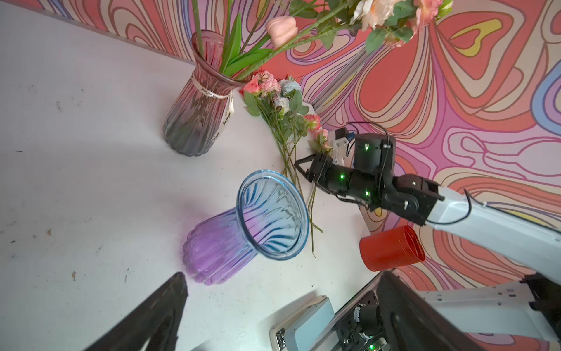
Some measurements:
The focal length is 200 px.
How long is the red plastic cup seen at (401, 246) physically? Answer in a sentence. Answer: I'd put the red plastic cup seen at (401, 246) at 7.2 inches.
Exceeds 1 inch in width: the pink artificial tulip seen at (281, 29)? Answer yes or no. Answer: yes
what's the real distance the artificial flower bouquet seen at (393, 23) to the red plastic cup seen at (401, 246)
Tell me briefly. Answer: About 20.4 inches.
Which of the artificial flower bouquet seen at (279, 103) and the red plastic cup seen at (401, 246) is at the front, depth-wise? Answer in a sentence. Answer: It looks like the red plastic cup is nearer.
